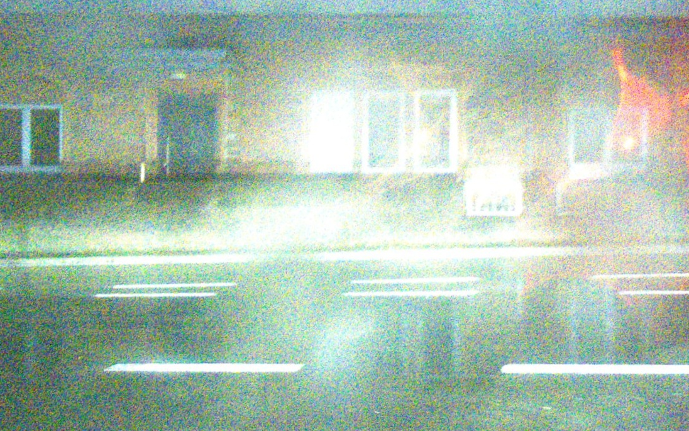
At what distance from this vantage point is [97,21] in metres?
19.9

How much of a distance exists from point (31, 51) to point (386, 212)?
8.10m

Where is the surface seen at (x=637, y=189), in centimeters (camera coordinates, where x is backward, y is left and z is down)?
(-1641, -480, -40)

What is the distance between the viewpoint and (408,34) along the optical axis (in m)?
19.3

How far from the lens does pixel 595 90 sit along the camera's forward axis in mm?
19409

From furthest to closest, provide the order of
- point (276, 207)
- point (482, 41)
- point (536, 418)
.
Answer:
1. point (482, 41)
2. point (276, 207)
3. point (536, 418)

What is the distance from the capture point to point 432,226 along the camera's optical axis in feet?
54.8

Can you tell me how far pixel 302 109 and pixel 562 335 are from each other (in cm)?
651

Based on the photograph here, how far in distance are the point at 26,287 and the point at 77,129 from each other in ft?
12.8

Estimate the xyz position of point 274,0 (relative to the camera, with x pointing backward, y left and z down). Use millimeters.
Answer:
(-19334, 1332, -3903)

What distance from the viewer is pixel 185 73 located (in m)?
19.1

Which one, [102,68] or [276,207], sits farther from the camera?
[102,68]

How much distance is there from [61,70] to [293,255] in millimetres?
6971

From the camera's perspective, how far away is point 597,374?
704cm

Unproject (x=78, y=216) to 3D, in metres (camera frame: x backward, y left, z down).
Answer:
(-17.14, 4.41, 0.00)

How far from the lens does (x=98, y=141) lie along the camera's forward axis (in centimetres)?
1999

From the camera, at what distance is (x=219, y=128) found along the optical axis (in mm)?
19880

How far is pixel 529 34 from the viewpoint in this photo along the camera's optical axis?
62.9ft

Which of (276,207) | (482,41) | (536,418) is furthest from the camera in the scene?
(482,41)

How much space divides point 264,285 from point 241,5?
219 inches

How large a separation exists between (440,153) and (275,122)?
325 centimetres

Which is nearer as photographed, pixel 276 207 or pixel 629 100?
pixel 276 207

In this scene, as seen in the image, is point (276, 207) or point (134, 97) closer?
point (276, 207)
